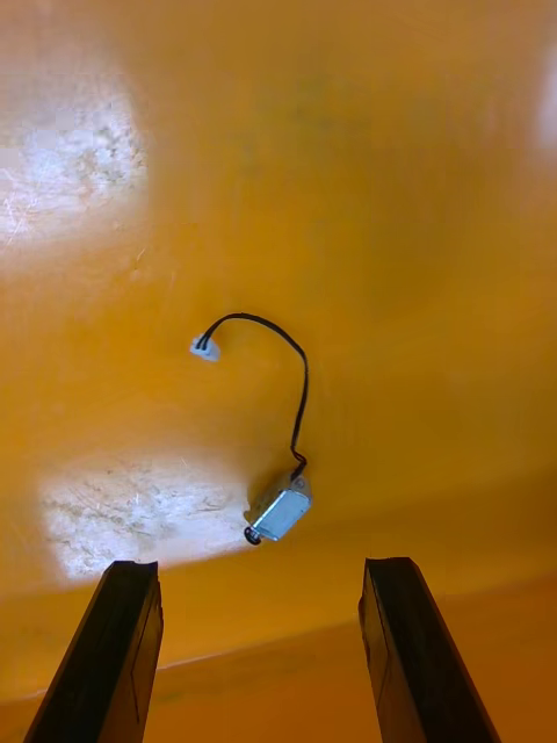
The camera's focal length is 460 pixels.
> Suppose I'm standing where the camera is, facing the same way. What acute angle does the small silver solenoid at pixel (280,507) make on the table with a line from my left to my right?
Approximately 51 degrees
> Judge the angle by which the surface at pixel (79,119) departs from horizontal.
Approximately 0 degrees
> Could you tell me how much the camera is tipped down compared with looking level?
Approximately 66 degrees
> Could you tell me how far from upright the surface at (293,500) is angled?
Approximately 86 degrees
